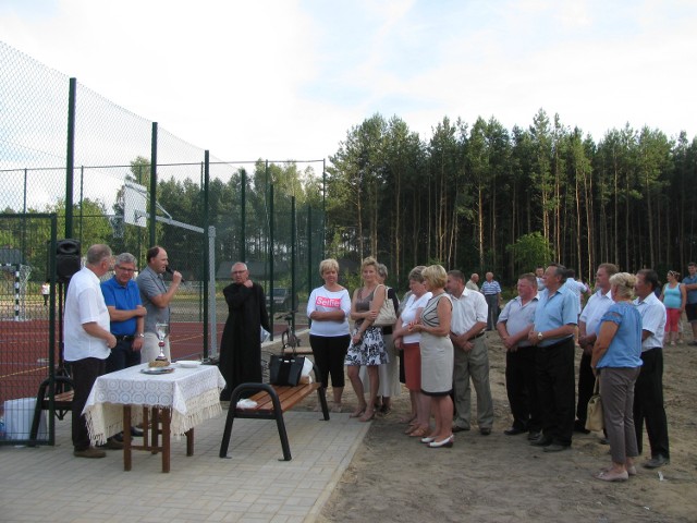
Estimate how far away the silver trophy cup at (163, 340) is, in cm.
533.0
